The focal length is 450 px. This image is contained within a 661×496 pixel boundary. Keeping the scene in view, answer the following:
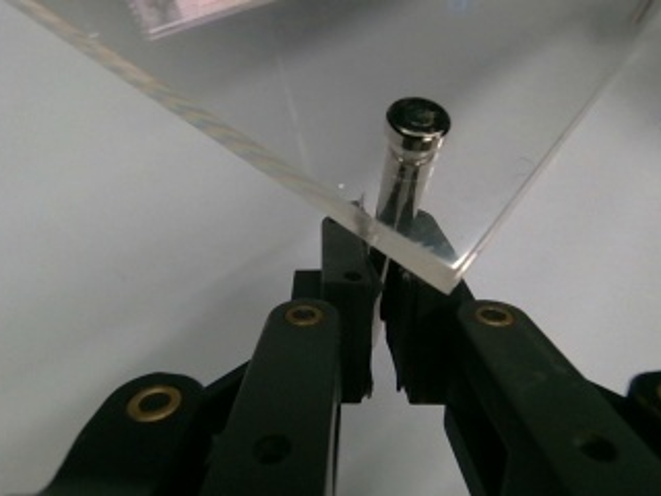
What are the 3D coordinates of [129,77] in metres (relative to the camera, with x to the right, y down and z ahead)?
(-0.069, -0.058, 0.154)

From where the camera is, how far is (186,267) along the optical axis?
0.129 metres

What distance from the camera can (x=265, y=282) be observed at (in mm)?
133

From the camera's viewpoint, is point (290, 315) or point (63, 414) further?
point (63, 414)

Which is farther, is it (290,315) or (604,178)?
(604,178)

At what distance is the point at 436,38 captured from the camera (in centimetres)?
20.7

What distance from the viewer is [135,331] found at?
11.8 cm

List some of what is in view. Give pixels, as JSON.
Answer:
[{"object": "clear panel", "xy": [339, 102]}]

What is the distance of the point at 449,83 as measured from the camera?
195 millimetres

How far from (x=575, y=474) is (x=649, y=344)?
0.142 m

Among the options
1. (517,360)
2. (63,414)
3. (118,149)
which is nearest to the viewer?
(517,360)

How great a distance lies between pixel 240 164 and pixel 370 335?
8.9cm

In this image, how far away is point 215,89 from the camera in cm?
16.2

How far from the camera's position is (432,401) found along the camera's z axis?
82 mm

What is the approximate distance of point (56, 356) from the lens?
0.366ft

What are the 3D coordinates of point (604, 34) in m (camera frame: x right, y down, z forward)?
(0.155, -0.121, 0.247)

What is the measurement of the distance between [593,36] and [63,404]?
294mm
